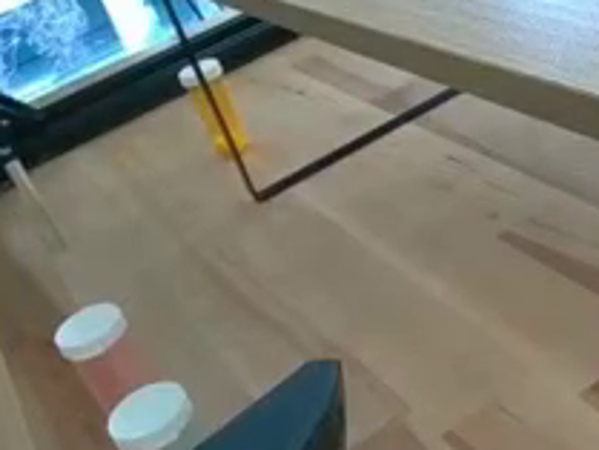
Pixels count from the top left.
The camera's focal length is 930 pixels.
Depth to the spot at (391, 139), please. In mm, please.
563 mm.

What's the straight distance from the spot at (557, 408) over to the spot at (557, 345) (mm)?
35 mm.

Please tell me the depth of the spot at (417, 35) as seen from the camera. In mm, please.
261 mm.

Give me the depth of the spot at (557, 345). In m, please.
0.352 m.

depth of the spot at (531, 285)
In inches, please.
15.4 in.

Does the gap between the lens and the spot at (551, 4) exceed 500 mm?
No.

